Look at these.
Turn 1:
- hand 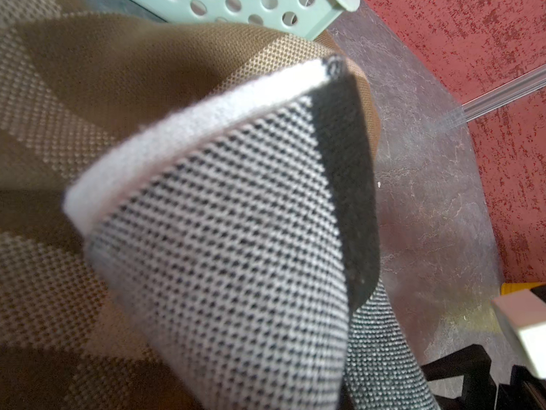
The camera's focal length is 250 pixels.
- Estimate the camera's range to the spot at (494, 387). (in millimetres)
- ~180 mm
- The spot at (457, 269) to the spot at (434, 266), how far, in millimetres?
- ~81 mm
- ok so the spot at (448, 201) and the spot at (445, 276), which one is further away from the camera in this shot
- The spot at (448, 201)
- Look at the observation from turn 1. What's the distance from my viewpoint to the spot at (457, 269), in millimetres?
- ~346 mm
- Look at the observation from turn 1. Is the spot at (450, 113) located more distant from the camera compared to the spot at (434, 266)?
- Yep
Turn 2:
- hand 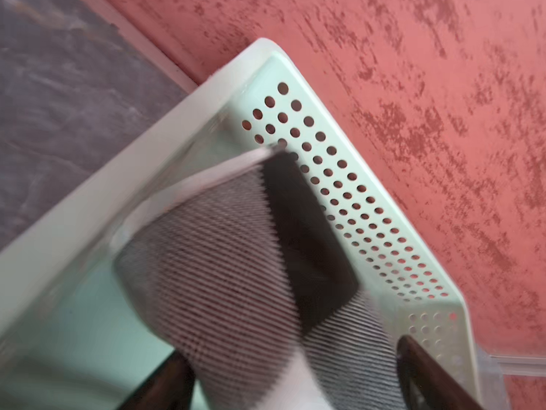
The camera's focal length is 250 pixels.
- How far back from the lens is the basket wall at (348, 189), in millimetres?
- ~213 mm
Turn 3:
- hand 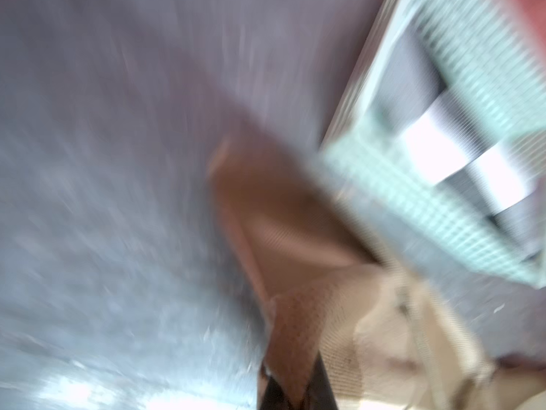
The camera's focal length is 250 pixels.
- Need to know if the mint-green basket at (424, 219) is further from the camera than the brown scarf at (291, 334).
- Yep
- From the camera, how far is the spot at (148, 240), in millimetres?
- ~215 mm
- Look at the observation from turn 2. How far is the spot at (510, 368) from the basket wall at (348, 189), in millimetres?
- ~779 mm
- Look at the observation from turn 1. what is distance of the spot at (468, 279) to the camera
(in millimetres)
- ~364 mm
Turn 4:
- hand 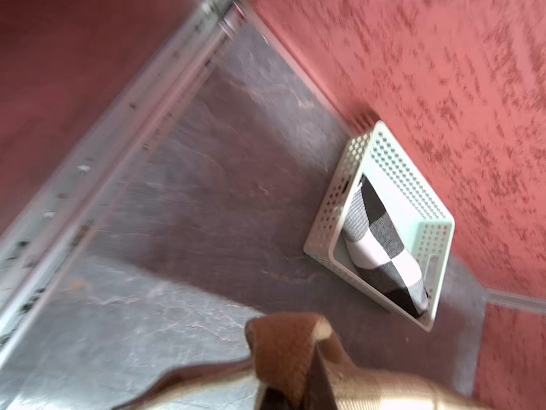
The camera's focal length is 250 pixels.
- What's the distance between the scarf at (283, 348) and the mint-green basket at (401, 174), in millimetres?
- ~513 mm
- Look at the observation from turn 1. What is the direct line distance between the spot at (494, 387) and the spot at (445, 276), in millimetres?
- ~155 mm
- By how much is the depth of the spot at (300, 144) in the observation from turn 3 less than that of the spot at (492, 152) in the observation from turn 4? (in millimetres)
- 130 mm
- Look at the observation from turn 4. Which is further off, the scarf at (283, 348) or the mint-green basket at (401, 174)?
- The mint-green basket
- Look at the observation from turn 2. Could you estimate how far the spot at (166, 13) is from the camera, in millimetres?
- ~207 mm
